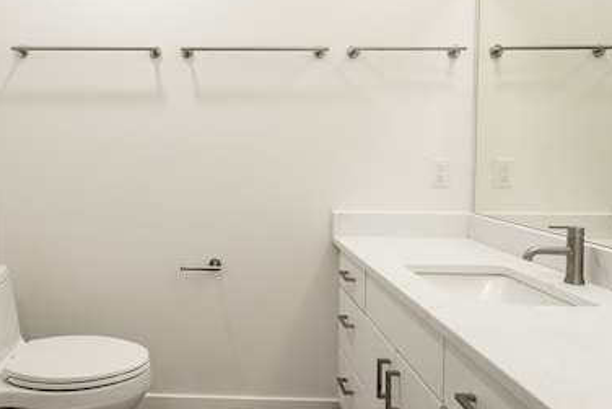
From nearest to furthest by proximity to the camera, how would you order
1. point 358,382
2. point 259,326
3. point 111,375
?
point 111,375 < point 358,382 < point 259,326

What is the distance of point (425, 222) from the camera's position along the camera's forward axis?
213cm

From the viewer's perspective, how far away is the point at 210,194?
199 cm

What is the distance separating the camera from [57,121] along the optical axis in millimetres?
1848

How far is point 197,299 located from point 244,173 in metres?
0.59

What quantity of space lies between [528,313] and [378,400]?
1.92 ft

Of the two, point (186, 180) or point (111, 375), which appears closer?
point (111, 375)

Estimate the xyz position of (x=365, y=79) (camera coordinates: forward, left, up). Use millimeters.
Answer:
(2044, -241, 543)

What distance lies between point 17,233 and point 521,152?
6.84 feet

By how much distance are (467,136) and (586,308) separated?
1034 mm

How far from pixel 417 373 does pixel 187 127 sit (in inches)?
50.2

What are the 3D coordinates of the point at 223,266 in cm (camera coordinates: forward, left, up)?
(203, 37, -27)

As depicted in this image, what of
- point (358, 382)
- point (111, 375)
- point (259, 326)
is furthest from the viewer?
point (259, 326)

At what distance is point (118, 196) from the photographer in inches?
75.9

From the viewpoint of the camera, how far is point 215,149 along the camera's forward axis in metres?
1.97

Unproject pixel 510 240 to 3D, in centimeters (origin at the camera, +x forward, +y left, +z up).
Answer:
(190, -73, -12)

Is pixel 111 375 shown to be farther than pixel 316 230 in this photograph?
No

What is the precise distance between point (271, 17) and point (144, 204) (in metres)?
0.98

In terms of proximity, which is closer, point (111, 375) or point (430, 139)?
point (111, 375)

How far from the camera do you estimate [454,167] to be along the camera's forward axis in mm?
2158

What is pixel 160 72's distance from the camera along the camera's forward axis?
189 centimetres

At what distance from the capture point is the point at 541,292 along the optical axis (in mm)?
1521

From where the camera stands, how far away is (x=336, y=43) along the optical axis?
2010mm
